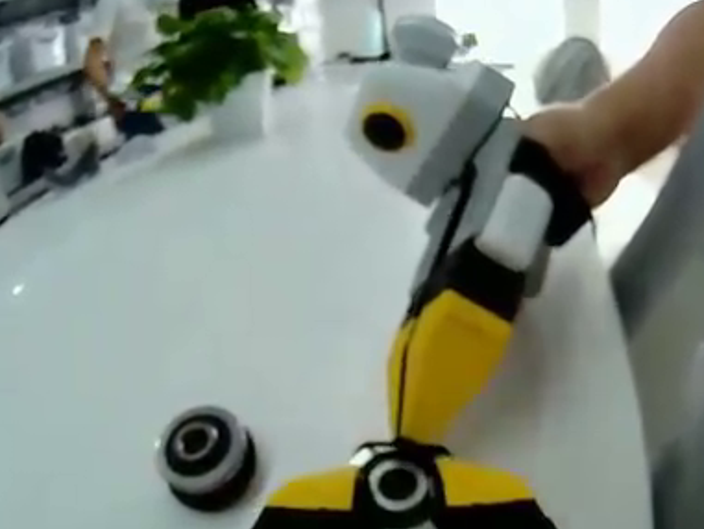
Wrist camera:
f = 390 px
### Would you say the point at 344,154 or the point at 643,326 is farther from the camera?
Of the point at 344,154 and the point at 643,326, the one with the larger depth is the point at 344,154.

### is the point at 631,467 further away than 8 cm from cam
yes

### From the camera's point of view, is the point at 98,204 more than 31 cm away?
yes

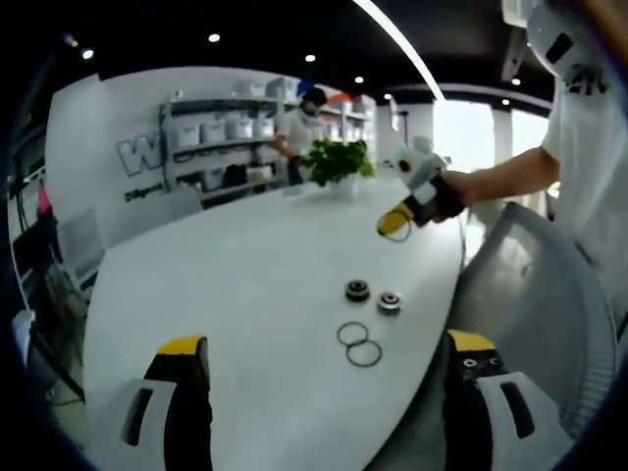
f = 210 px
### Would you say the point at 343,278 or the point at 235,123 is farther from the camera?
Of the point at 343,278 and the point at 235,123, the one with the larger depth is the point at 235,123.

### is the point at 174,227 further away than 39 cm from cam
yes

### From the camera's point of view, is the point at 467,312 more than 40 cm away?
no

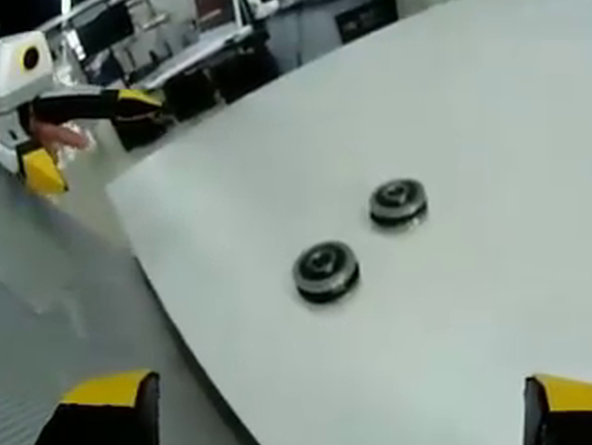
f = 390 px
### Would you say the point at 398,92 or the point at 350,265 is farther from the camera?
Of the point at 398,92 and the point at 350,265, the one with the larger depth is the point at 398,92.

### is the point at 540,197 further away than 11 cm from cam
yes

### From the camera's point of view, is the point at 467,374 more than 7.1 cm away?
yes

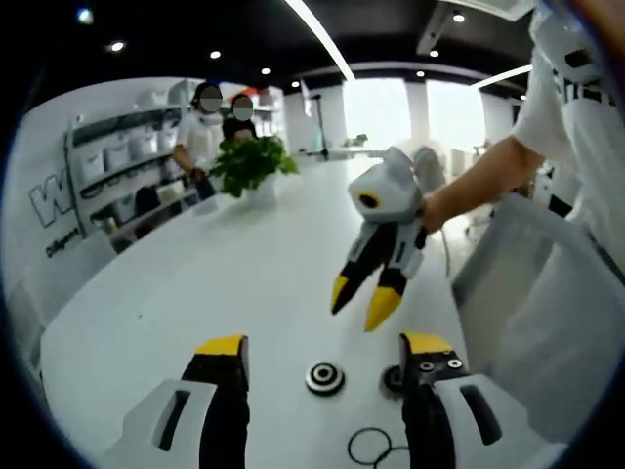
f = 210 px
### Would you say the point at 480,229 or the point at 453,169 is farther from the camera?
Of the point at 480,229 and the point at 453,169, the one with the larger depth is the point at 453,169.

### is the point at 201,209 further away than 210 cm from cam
no

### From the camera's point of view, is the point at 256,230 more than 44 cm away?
yes

